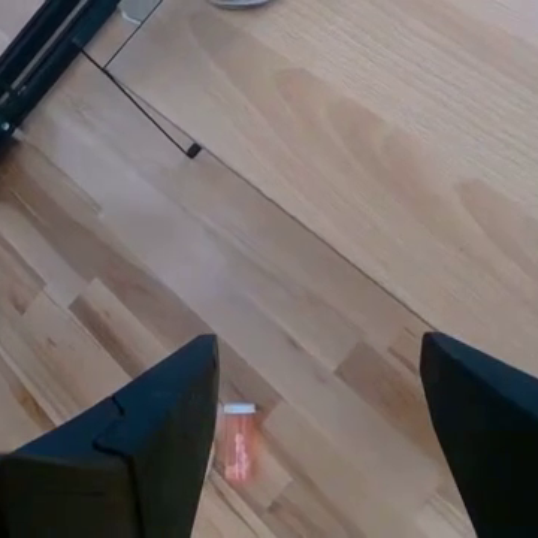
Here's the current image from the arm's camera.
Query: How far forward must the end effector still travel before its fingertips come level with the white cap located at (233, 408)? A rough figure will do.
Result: 10 in from the fingertips.
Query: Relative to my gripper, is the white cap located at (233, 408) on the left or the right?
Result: Should be left.
